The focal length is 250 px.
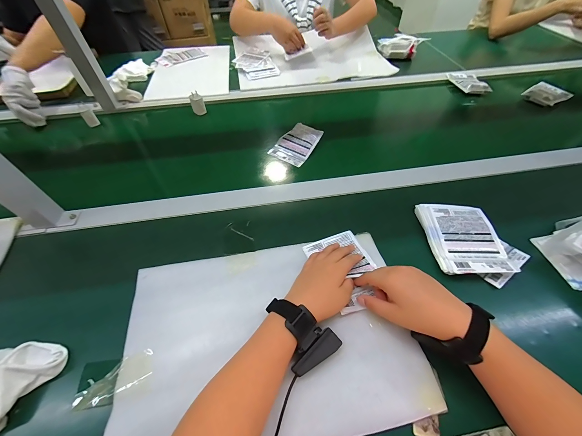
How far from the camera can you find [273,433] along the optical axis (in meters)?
0.30

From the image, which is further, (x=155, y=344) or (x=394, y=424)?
(x=155, y=344)

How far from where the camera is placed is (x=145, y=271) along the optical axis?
1.374 feet

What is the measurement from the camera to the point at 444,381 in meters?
0.33

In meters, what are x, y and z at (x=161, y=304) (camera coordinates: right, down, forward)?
(-0.196, 0.131, 0.385)

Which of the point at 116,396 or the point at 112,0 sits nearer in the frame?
the point at 116,396

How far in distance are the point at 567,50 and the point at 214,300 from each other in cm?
166.0

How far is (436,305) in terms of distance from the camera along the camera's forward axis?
306 mm

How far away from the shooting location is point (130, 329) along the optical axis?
1.211 feet

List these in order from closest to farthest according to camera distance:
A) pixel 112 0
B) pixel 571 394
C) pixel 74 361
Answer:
pixel 571 394, pixel 74 361, pixel 112 0

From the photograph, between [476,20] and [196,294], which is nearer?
[196,294]

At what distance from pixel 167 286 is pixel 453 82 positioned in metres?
1.00

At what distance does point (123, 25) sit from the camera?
1.65 m

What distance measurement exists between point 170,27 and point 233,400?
253.5 centimetres

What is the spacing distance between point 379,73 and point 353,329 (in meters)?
0.82

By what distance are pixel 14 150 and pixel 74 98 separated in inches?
14.63

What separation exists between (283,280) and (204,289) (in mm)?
126

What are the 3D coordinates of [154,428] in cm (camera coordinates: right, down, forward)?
(-16.1, 24.9, 29.9)

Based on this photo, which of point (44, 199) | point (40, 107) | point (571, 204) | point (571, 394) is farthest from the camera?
point (40, 107)

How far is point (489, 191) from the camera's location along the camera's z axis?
2.024 feet

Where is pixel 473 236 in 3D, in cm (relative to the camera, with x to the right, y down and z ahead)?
(32.0, 3.3, 44.5)

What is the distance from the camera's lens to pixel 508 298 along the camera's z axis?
1.317 feet

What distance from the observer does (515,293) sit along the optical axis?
40.9cm
